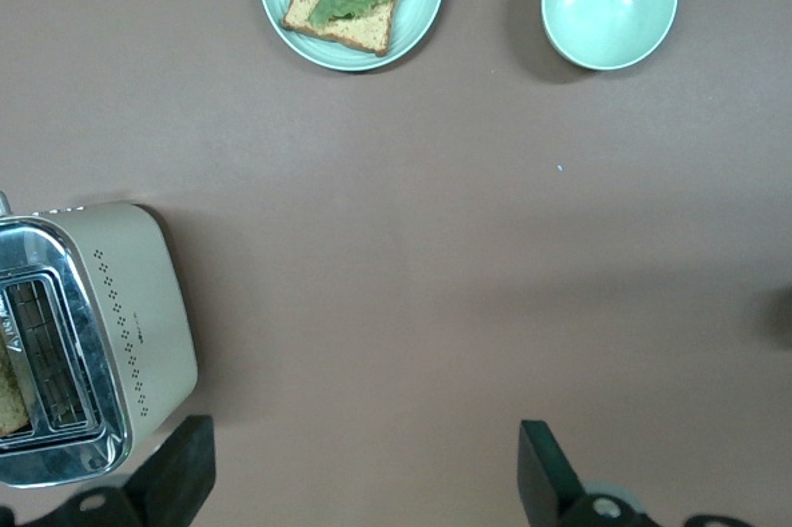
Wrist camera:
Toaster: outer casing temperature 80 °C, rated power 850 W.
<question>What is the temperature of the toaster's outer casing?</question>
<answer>80 °C</answer>
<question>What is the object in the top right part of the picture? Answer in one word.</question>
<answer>Bowl</answer>
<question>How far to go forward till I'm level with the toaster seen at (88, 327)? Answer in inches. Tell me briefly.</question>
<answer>Estimated 11 inches.</answer>
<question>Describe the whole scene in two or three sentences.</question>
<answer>A cream and chrome toaster with a slice of bread in it sits on the left of a plain brownish-grey surface. At the top are a light turquoise plate holding bread with a green leaf on it, and a matching bowl to its right. Two dark gripper fingers reach in from the bottom edge.</answer>
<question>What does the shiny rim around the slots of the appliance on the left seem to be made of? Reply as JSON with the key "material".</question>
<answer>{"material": "metal"}</answer>
